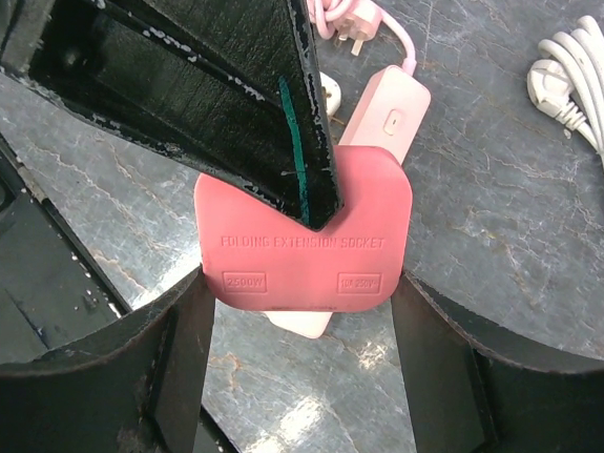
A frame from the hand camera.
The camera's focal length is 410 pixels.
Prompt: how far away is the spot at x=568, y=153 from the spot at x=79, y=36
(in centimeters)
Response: roughly 34.0 centimeters

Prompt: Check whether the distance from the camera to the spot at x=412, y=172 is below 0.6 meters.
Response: yes

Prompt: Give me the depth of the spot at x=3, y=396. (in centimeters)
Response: roughly 4.7 centimeters

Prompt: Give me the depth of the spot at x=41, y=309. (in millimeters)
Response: roughly 334 millimeters

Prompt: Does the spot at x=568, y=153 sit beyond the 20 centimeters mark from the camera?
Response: yes

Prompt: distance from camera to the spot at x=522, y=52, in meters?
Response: roughly 0.323 meters

